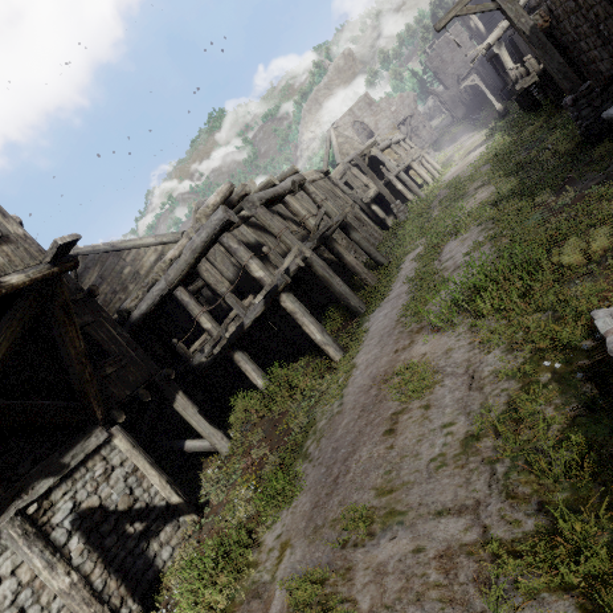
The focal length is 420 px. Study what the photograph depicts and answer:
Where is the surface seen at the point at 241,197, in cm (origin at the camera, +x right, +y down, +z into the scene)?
(-204, -332, 1283)

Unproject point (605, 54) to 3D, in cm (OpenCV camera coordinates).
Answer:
(883, -752, 1374)

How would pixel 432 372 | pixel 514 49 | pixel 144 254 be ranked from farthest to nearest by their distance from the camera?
1. pixel 514 49
2. pixel 144 254
3. pixel 432 372

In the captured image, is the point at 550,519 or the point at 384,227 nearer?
the point at 550,519

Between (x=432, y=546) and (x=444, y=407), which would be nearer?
(x=432, y=546)

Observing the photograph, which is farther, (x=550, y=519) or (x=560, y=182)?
(x=560, y=182)

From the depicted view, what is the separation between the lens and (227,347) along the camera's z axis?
11748 mm

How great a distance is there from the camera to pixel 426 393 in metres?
6.15

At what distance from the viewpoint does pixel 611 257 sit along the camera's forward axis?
619 centimetres

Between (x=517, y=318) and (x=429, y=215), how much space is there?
41.3ft

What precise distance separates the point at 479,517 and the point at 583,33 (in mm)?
15864

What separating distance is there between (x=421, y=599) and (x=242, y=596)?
106 inches

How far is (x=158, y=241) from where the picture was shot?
1420 centimetres

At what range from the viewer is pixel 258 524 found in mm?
6796

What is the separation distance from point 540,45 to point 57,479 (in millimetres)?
13949

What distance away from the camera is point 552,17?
14919 mm

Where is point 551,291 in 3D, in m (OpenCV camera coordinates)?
(3.27, -0.19, 6.16)

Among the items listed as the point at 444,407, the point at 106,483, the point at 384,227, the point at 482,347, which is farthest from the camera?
the point at 384,227

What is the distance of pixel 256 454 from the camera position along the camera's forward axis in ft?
30.8

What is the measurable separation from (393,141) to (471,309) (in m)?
32.7

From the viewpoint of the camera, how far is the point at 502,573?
131 inches

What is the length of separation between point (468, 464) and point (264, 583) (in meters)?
2.89

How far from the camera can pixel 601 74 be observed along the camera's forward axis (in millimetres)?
14899
